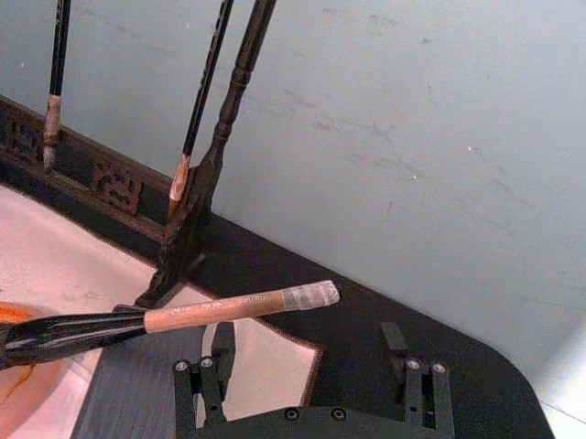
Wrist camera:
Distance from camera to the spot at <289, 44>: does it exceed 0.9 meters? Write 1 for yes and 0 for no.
0
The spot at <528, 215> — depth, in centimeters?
39.4 centimeters.
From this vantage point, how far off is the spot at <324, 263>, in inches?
18.9 inches.
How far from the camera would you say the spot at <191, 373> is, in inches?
5.3 inches.
